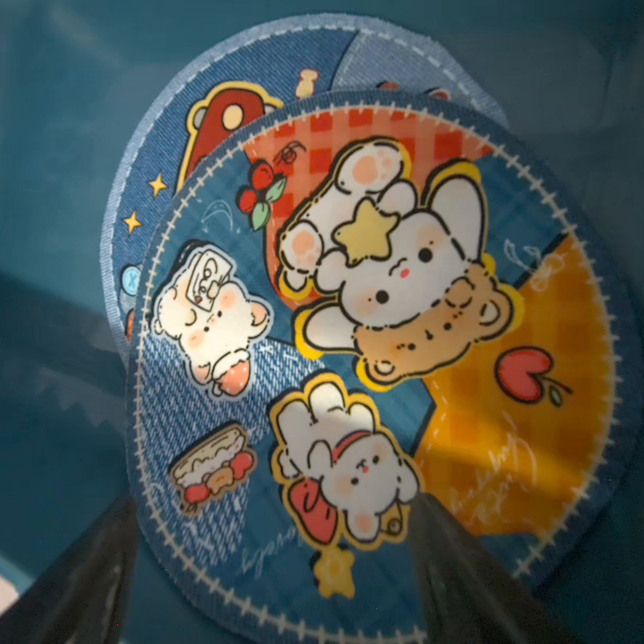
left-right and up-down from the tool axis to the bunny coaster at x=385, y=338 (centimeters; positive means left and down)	[-4.1, -2.3]
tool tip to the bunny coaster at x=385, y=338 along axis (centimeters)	5.1
